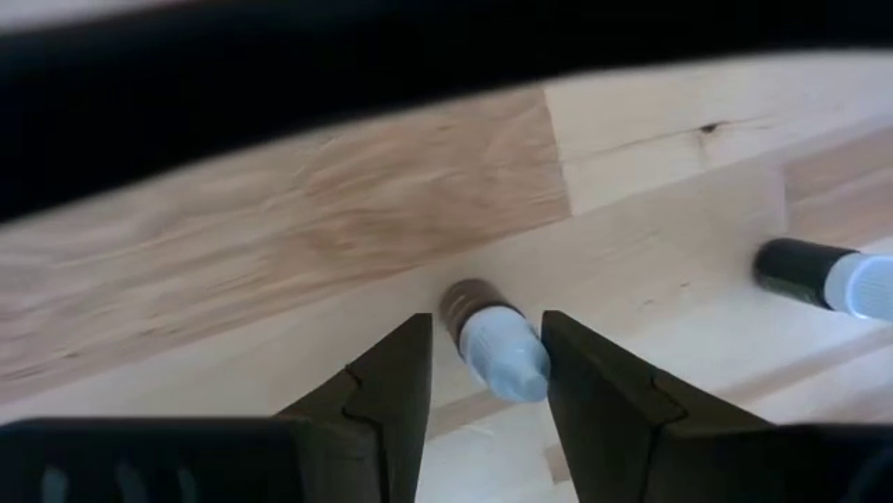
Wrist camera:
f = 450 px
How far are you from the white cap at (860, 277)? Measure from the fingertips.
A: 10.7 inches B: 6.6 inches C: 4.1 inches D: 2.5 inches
C: 4.1 inches
